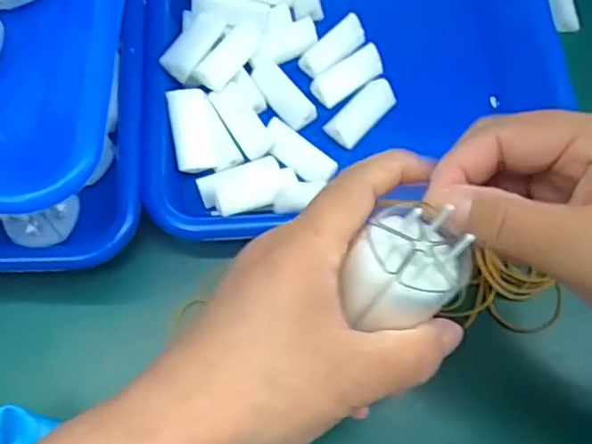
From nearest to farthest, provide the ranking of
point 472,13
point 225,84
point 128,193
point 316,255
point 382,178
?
point 316,255 → point 382,178 → point 128,193 → point 225,84 → point 472,13

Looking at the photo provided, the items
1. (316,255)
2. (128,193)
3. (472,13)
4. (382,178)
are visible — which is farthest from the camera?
(472,13)

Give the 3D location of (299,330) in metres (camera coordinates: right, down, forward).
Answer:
(0.001, 0.036, 0.200)

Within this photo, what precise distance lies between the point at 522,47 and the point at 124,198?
10.14 inches

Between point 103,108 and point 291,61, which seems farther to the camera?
point 291,61

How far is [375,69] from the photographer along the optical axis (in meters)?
0.367

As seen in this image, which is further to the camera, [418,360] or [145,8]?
[145,8]

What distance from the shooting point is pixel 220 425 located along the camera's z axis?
0.628ft

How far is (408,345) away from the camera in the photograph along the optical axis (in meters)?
0.216

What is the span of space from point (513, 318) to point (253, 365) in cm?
20.9

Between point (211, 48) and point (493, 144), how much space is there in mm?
184

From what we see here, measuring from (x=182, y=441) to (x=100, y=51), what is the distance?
0.527 feet

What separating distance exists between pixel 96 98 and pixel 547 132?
0.575ft

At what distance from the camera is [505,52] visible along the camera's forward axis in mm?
373

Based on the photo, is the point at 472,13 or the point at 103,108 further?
the point at 472,13

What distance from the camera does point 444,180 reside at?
23.1cm

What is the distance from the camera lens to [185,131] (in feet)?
1.084

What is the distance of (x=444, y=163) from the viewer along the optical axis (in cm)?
23.4

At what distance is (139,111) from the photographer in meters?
0.325

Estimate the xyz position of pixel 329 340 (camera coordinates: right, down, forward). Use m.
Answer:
(0.011, 0.040, 0.201)

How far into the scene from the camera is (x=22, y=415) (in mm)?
257

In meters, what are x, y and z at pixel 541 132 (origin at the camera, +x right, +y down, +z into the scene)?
(0.090, -0.033, 0.217)

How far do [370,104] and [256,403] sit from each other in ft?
0.702
